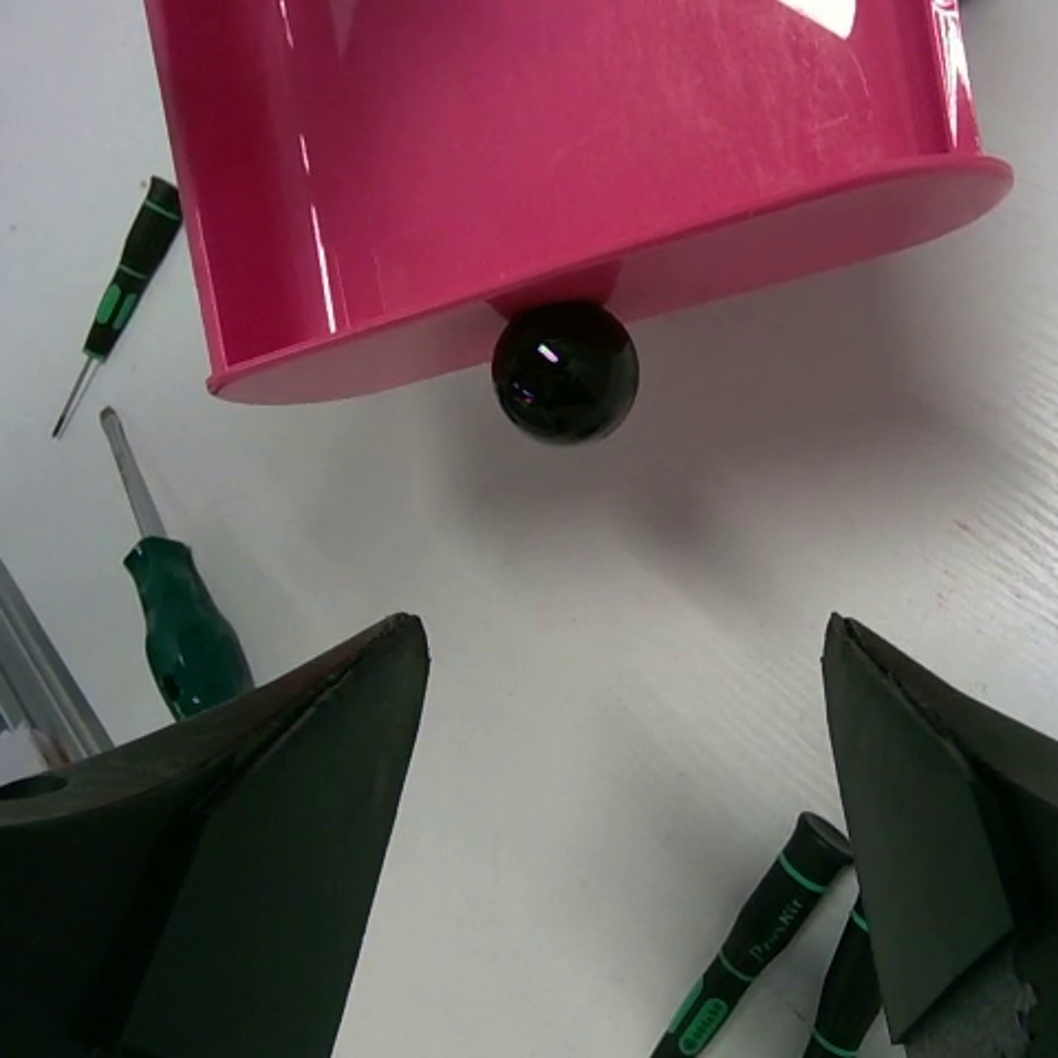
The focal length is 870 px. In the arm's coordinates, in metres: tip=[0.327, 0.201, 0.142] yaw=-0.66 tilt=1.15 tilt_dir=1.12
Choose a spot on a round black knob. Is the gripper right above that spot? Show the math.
Round black knob: pixel (563, 358)
Spot straight below the gripper: (814, 681)
Error right in the image ≈ -0.013 m
Error up in the image ≈ 0.054 m
Image right, in the arm's axes = (cos(yaw), sin(yaw)) = (cos(-0.66), sin(-0.66)) = (0.790, -0.613)
Image up, in the arm's axes = (-sin(yaw), cos(yaw)) = (0.613, 0.790)
Move = error right × image right + error up × image up = -0.013 × (0.790, -0.613) + 0.054 × (0.613, 0.790) = (0.023, 0.051) m
Target = tip + move = (0.327, 0.201) + (0.023, 0.051) = (0.350, 0.252) m
Length of the move = √(0.023² + 0.051²) = 0.056 m
Lined up (within 0.02 m)? 0.056 ≥ 0.02, so no
